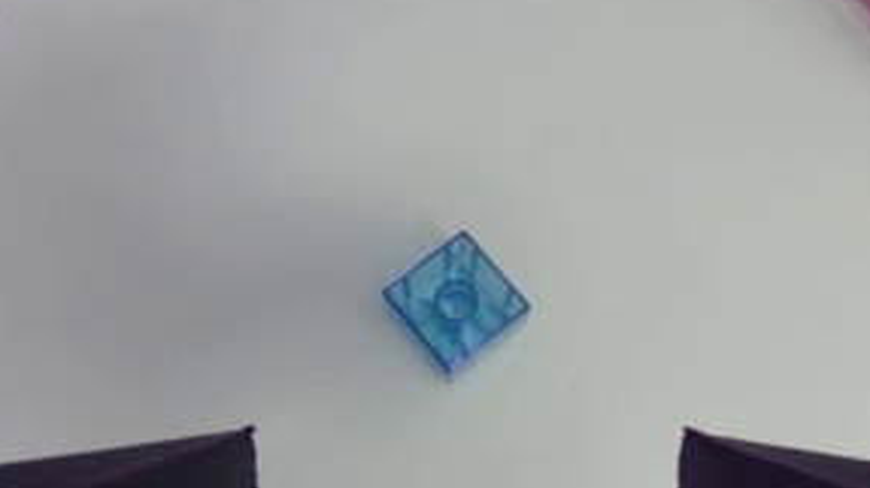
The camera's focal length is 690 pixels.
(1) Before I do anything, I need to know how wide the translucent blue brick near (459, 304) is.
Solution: 30 millimetres
